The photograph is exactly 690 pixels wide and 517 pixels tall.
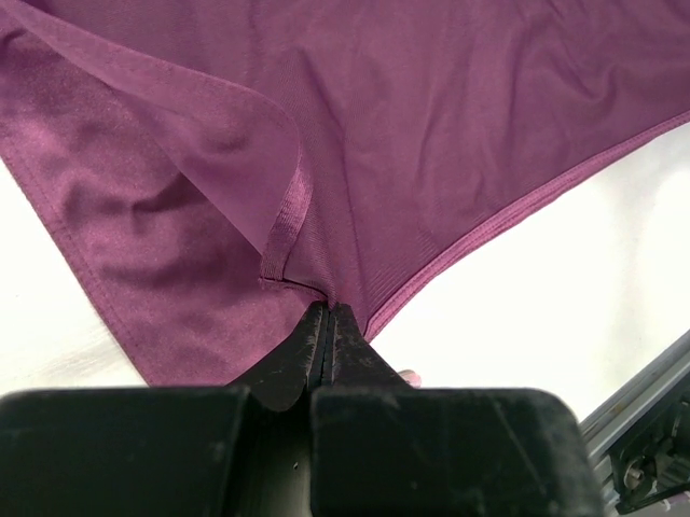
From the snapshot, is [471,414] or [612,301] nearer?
[471,414]

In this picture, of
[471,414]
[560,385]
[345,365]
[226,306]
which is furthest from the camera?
[560,385]

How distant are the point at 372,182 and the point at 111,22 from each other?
152 mm

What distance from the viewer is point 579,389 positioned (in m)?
0.351

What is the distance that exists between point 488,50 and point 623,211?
17.8 cm

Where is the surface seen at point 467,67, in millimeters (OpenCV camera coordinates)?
(81, -134, 284)

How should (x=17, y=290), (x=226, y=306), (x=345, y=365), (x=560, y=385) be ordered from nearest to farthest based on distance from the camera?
1. (x=345, y=365)
2. (x=17, y=290)
3. (x=226, y=306)
4. (x=560, y=385)

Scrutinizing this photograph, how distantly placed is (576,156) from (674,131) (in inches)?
4.92

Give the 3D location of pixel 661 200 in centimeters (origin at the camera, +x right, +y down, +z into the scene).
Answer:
(28.0, -5.7, 37.3)

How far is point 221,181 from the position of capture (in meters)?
0.201

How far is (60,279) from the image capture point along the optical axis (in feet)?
0.560

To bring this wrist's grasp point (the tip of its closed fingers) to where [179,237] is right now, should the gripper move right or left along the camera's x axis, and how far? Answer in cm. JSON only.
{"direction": "left", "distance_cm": 7.6}

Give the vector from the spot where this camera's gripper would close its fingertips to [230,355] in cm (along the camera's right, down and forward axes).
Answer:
(-5.4, 3.0, 6.3)

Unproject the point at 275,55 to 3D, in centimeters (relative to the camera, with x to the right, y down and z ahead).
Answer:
(-4.0, -11.6, 23.2)

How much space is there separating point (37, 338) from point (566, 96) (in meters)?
0.369

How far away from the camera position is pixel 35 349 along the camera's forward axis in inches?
6.68

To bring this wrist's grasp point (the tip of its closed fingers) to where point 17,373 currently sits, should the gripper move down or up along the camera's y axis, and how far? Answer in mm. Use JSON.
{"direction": "down", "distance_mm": 28}

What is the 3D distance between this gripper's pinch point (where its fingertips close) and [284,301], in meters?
0.077

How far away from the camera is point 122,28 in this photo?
19.7cm

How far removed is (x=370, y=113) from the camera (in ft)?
0.836

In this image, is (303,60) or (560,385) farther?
(560,385)

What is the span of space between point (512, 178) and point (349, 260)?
149mm

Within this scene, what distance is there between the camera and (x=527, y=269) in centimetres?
30.2

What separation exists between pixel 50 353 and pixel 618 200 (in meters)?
0.395

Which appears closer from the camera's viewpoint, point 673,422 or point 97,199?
point 97,199

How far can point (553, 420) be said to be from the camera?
0.032 meters

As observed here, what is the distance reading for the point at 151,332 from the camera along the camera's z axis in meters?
0.195
